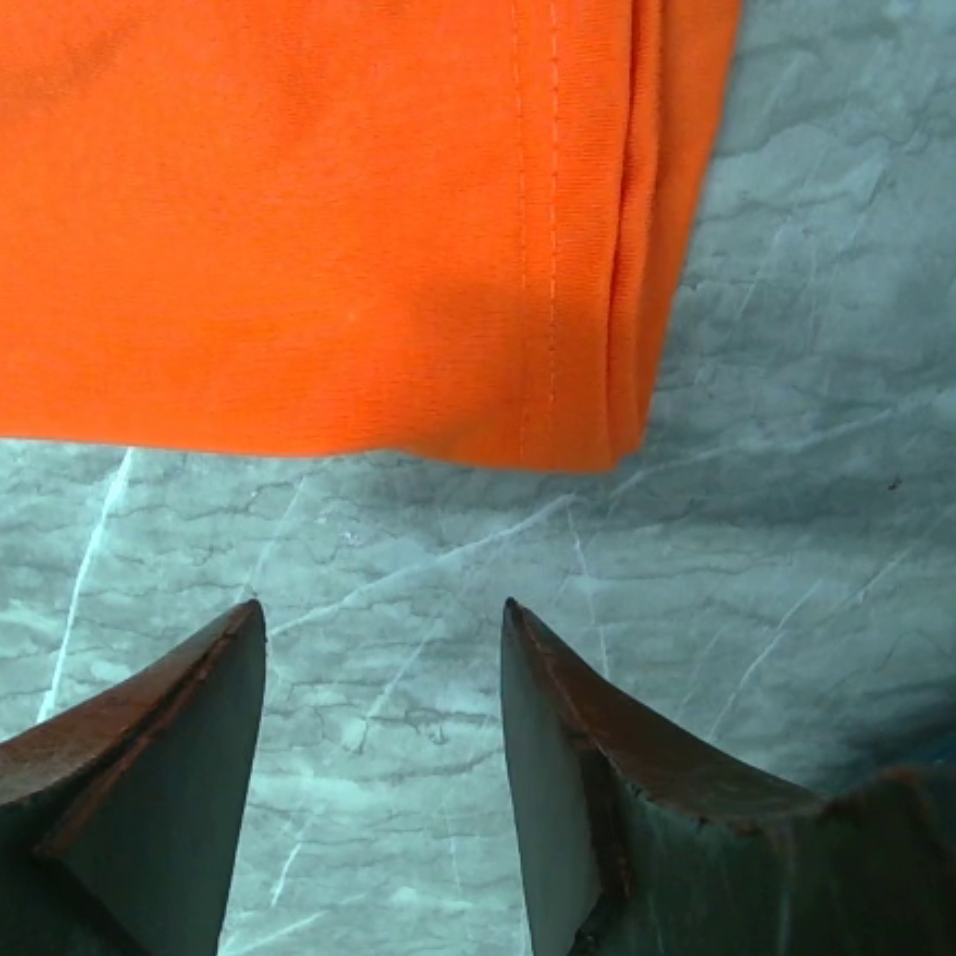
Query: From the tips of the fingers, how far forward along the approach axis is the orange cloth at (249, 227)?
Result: Around 50 mm
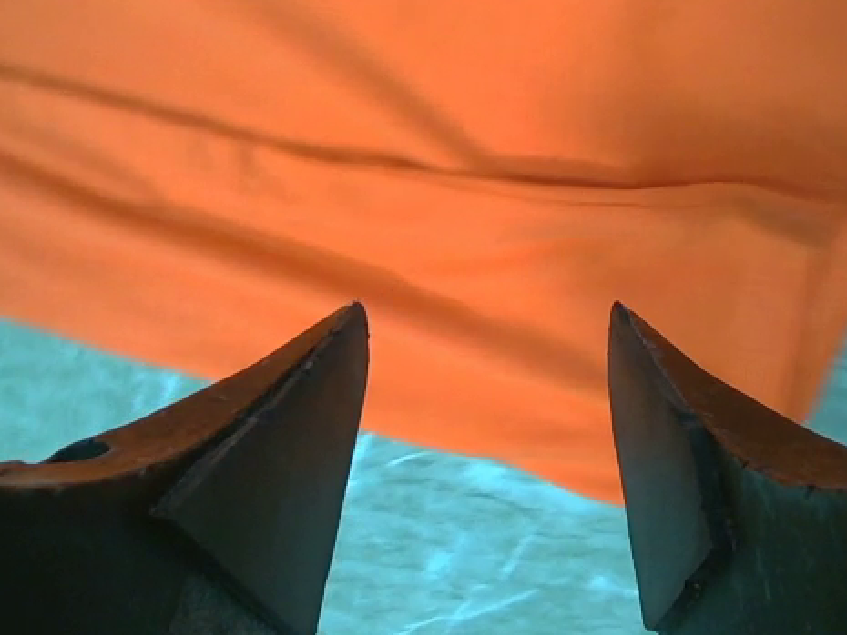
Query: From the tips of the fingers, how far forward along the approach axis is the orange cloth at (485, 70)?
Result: Around 88 mm
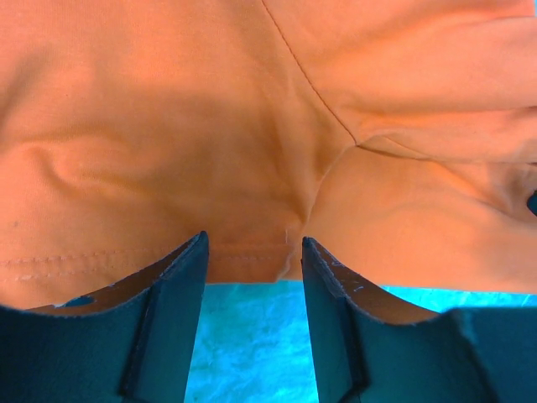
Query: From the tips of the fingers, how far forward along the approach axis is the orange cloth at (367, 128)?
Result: Around 42 mm
